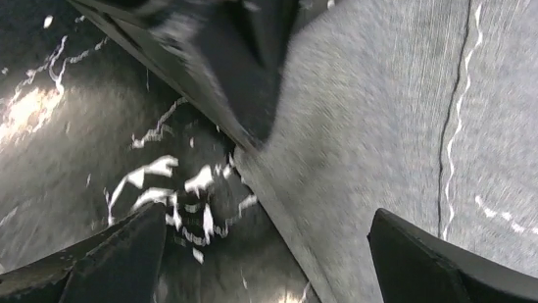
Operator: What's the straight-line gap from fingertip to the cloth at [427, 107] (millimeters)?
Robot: 123 millimetres
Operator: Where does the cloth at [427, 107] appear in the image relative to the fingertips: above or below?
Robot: above
